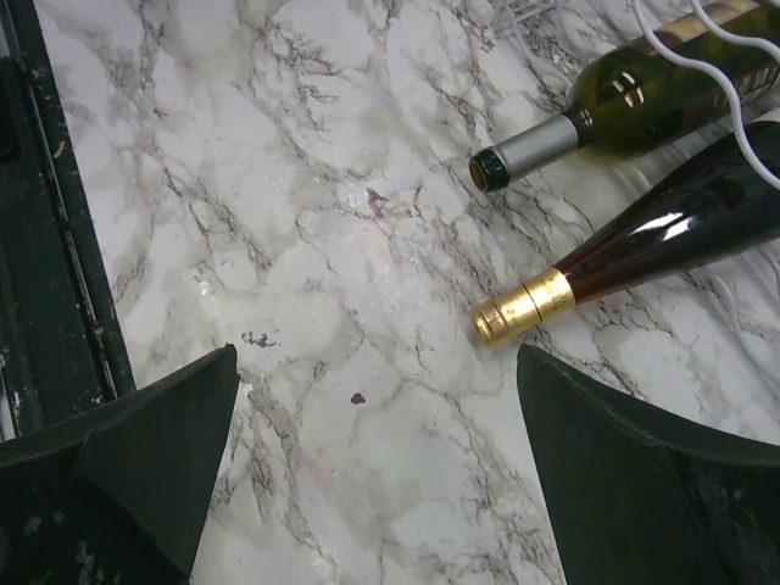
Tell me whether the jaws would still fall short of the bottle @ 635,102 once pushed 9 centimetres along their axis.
Yep.
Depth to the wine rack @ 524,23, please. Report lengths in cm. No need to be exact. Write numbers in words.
Forty-one centimetres.
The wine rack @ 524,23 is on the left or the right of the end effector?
Right.
